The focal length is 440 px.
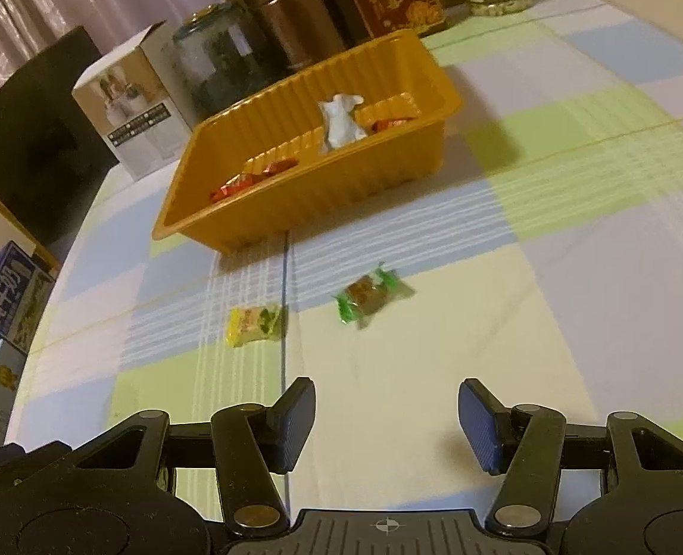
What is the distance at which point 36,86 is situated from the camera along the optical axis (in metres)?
0.65

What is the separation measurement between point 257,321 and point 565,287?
0.678 ft

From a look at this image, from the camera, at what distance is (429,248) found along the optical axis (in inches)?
11.78

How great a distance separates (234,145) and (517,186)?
1.074 ft

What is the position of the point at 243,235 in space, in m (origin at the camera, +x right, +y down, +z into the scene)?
(-0.085, -0.036, 0.378)

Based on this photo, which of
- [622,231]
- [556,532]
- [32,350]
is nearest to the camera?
[556,532]

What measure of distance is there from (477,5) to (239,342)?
1.754 feet

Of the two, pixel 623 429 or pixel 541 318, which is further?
pixel 541 318

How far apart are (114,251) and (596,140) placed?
53.8 centimetres

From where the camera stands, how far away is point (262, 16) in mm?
512

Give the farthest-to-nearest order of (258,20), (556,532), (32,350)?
(258,20), (32,350), (556,532)

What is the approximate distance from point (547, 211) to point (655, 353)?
12.5 centimetres

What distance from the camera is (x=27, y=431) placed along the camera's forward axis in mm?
370

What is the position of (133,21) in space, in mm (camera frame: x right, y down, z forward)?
(-737, -864, 1220)

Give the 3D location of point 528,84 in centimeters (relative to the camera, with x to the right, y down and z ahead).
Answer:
(17.8, -19.1, 37.8)

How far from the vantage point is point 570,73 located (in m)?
0.36

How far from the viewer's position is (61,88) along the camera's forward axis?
71.1 cm

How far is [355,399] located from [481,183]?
0.601ft

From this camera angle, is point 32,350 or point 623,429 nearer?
point 623,429

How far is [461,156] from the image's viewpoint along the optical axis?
34.7cm

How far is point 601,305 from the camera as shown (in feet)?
0.71

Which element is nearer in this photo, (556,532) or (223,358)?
(556,532)

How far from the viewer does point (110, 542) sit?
48 mm
